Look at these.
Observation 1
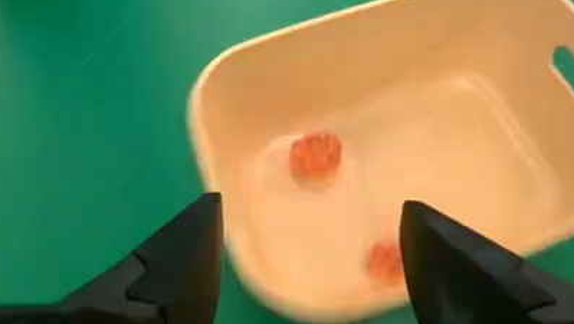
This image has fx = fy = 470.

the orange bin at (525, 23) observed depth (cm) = 21.0
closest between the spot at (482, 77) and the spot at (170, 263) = spot at (170, 263)
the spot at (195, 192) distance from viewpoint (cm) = 22.6
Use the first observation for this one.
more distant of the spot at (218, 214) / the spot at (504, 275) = spot at (218, 214)
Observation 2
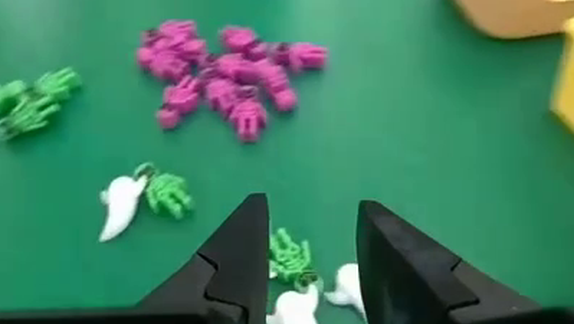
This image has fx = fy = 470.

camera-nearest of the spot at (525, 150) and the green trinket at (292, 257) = green trinket at (292, 257)
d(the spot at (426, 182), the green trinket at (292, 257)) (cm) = 8.3
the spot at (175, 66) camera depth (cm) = 28.2
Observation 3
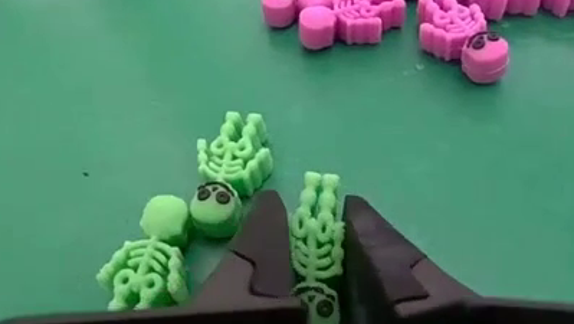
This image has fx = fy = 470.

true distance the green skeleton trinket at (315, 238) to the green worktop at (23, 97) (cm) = 12.3
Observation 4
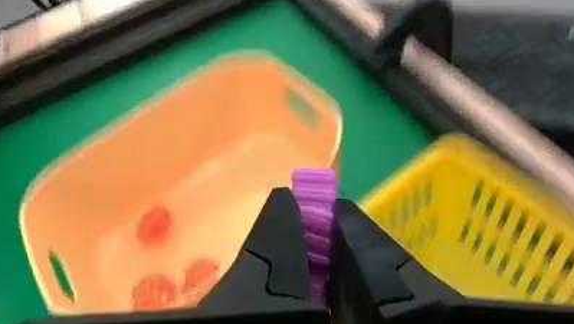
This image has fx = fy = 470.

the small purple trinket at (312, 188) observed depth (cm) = 10.7
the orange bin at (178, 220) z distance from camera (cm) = 28.1
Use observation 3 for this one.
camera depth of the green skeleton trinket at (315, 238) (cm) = 10.2
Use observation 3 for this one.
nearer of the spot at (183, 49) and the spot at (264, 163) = spot at (264, 163)
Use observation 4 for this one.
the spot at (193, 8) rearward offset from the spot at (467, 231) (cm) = 19.9
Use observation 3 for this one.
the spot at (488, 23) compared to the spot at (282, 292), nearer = spot at (282, 292)
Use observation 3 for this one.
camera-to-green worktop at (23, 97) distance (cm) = 16.1
